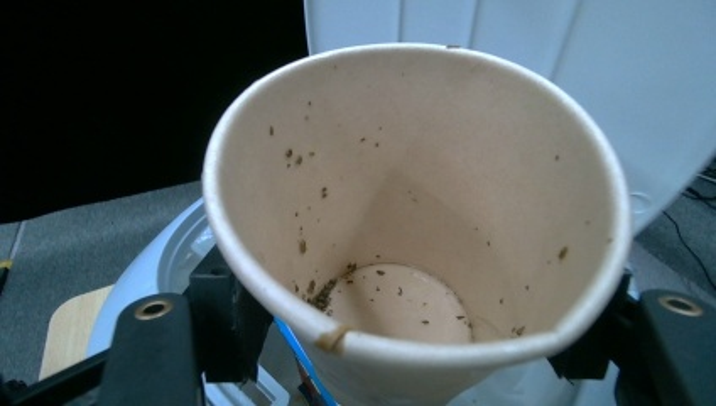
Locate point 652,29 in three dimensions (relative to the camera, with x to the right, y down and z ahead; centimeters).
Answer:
(8.5, -5.0, 10.5)

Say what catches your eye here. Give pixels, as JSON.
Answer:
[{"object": "cup", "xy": [423, 219]}]

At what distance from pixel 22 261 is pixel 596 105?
5.769ft

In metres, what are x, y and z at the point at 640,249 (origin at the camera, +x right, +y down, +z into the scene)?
(0.985, 0.163, 1.264)

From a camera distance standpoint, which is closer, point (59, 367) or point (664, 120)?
point (664, 120)

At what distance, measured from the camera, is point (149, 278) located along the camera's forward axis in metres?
0.151

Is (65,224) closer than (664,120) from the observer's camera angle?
No

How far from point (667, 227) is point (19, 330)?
2.192m

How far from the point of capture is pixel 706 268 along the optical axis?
1.199m

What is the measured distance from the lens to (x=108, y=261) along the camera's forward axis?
1295 mm

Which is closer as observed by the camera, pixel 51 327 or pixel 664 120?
pixel 664 120

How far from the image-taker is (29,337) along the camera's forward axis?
1.097 meters

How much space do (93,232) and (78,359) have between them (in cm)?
122.7

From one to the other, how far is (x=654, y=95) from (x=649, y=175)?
0.089ft

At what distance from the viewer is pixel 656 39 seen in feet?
0.348

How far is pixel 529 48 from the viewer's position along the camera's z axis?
134 mm

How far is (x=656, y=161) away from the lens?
0.120 meters

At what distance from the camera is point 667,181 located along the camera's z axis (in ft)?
0.395
